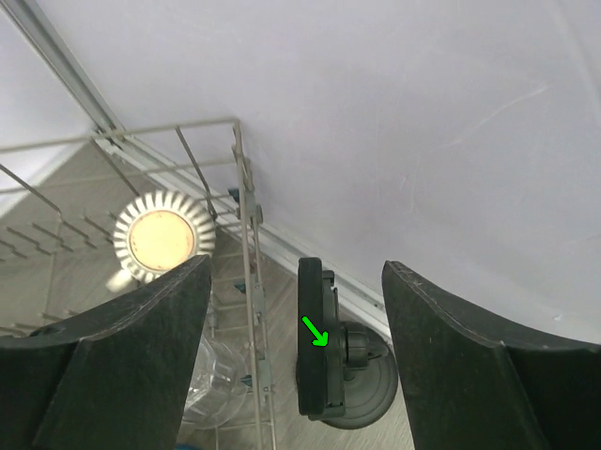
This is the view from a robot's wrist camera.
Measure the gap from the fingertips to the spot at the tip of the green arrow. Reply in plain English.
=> Distance from the fingertips to the spot at the tip of the green arrow: 2.1 inches.
